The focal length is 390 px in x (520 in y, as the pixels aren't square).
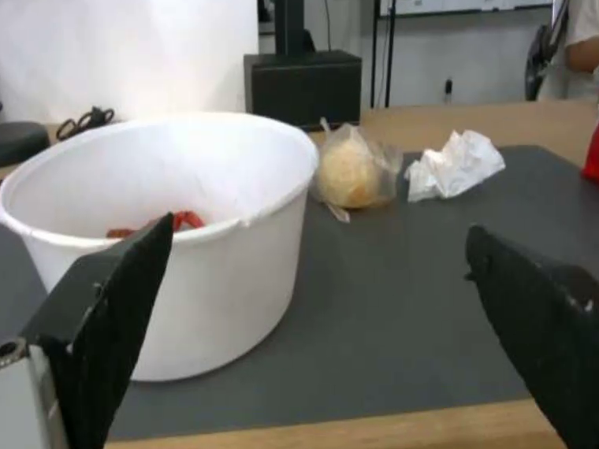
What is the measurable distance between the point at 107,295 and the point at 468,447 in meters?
0.221

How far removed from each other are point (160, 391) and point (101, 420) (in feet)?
0.580

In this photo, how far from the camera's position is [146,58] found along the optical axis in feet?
2.492

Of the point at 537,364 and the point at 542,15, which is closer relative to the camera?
the point at 537,364

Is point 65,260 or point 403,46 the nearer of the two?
point 65,260

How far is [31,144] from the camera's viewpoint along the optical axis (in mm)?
608

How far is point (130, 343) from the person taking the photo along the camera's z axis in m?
0.100

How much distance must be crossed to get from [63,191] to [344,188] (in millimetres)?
271

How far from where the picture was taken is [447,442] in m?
0.226

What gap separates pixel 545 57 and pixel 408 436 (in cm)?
235.4

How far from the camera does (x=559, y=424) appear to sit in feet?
0.297

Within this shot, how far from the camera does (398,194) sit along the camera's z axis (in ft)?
1.533

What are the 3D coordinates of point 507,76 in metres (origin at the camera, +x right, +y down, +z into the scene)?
(1.752, -0.934, 3.279)

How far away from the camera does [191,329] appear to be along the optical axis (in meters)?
0.237

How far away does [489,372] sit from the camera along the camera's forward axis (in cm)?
25.6

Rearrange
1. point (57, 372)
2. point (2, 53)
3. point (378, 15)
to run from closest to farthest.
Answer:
point (57, 372) < point (2, 53) < point (378, 15)

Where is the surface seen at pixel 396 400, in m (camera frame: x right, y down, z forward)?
(0.062, 0.084, 0.242)

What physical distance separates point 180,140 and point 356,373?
25.1 cm

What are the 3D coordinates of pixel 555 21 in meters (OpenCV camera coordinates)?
(1.325, -0.788, 2.021)

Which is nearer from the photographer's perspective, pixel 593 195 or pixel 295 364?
pixel 295 364

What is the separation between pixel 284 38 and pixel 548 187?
620 millimetres

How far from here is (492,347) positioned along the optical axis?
0.272 meters

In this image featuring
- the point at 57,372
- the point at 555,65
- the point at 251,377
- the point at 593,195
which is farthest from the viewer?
the point at 555,65
